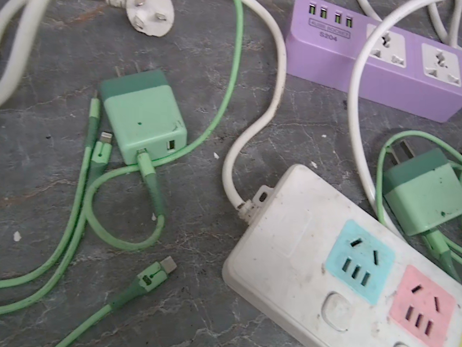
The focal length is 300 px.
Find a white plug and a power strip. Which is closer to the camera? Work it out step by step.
White plug: at (149, 2), depth ≈ 21.7 cm
Power strip: at (316, 265), depth ≈ 16.3 cm
Comparison: 16.3 < 21.7
Answer: power strip
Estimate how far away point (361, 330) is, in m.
0.156
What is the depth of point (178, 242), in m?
0.183
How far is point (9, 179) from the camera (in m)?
0.176
